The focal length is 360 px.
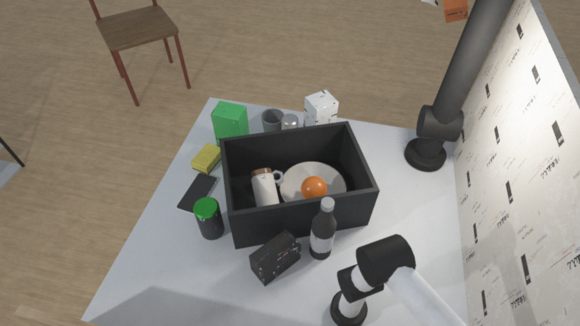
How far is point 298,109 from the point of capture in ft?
8.161

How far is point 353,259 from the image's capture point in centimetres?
95.3

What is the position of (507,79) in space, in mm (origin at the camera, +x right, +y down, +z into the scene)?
(536, -206, 877)

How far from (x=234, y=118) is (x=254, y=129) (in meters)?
0.206

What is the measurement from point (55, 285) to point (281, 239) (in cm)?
137.5

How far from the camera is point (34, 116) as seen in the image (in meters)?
2.413

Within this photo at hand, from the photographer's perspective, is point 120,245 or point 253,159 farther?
point 120,245

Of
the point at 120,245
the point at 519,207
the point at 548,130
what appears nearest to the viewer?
the point at 548,130

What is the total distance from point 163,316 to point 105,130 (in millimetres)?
1824

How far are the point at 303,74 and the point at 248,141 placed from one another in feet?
6.081

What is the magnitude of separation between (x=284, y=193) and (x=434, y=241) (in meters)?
0.441

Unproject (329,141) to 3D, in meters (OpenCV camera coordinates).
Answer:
(0.120, -0.066, 1.090)

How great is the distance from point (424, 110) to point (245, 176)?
0.577 meters

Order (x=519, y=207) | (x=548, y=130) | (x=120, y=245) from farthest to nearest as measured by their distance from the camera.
(x=120, y=245)
(x=519, y=207)
(x=548, y=130)

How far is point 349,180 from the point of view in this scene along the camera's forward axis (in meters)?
1.085

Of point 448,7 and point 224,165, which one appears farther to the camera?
point 448,7

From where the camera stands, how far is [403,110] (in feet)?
8.174

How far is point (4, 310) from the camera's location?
1590 millimetres

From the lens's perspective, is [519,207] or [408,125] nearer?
[519,207]

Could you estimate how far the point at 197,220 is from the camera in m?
0.919

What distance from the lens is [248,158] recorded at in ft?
3.524

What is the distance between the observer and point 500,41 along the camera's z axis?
0.969 metres

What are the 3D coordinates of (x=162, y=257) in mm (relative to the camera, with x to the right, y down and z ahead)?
(-340, 252, 951)
